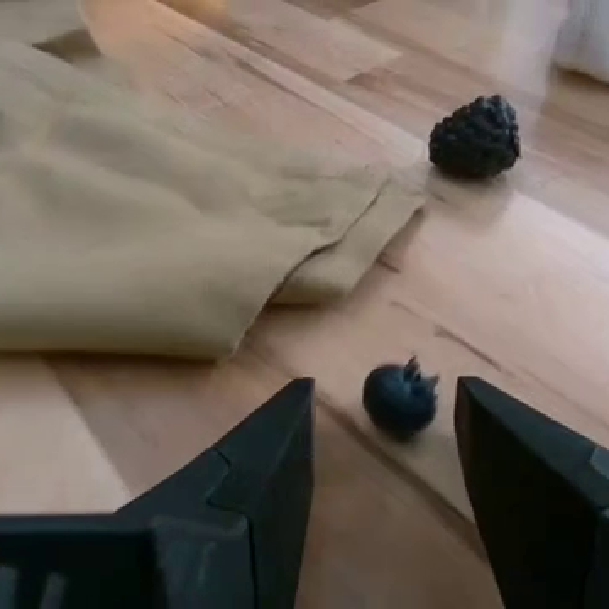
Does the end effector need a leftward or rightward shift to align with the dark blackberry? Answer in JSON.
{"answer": "right"}

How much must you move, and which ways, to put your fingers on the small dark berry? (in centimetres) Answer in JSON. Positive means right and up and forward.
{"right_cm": 0.1, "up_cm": 0.1, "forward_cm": -0.2}

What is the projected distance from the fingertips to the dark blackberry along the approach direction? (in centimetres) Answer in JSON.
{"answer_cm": 7.1}

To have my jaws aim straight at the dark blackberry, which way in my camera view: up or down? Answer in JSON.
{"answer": "up"}

